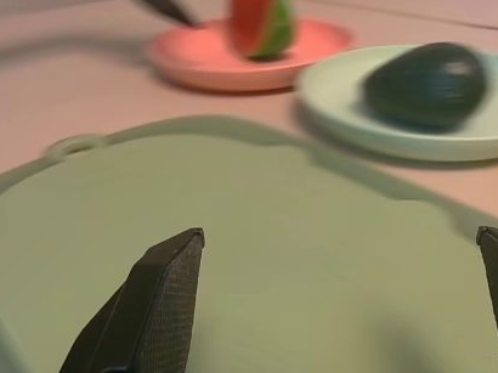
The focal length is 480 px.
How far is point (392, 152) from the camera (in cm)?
29.9
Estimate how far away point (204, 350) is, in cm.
18.3
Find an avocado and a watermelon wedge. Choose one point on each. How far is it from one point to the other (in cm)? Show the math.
Avocado: pixel (431, 88), depth: about 29.2 cm
Watermelon wedge: pixel (261, 24), depth: about 42.8 cm
Difference across the image: about 14.8 cm
Depth difference = 42.8 - 29.2 = 13.6 cm
Total distance = sqrt(difference across the image^2 + depth difference^2) = sqrt(14.8^2 + 13.6^2) = 20.1 cm
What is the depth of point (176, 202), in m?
0.269
